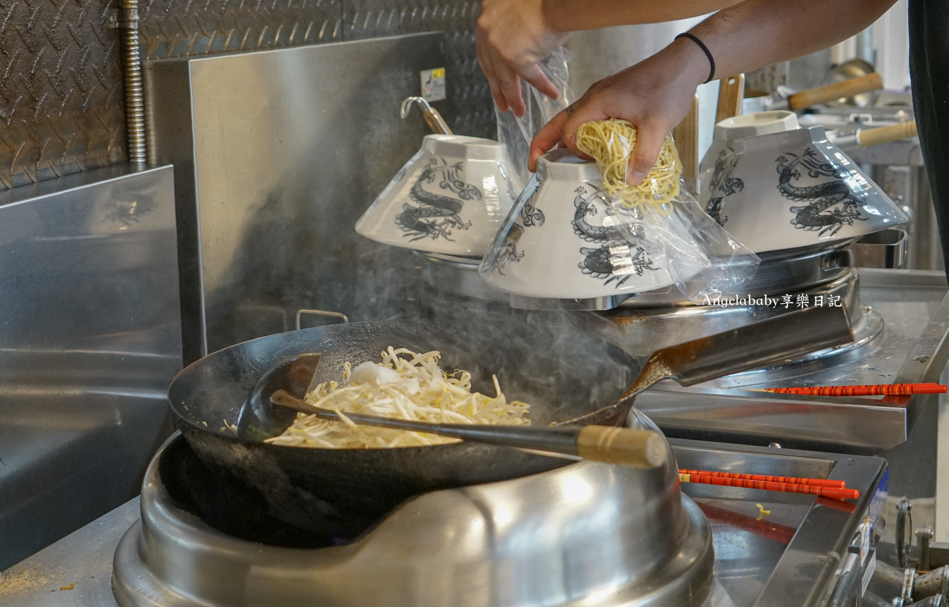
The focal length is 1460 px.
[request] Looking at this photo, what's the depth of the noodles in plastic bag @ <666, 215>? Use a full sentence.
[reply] In camera coordinates, the noodles in plastic bag @ <666, 215> has a depth of 1.49 m.
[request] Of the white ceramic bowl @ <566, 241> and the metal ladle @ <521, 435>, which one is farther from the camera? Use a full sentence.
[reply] Of the metal ladle @ <521, 435> and the white ceramic bowl @ <566, 241>, the more remote from the camera is the white ceramic bowl.
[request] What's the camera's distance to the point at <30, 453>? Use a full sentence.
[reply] The camera is separated from the point at <30, 453> by 1.57 m.
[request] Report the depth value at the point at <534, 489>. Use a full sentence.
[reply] Looking through the camera, the point at <534, 489> is about 1.06 m away.
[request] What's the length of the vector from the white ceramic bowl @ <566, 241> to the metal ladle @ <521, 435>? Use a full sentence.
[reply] The distance separating the white ceramic bowl @ <566, 241> and the metal ladle @ <521, 435> is roughly 0.47 m.
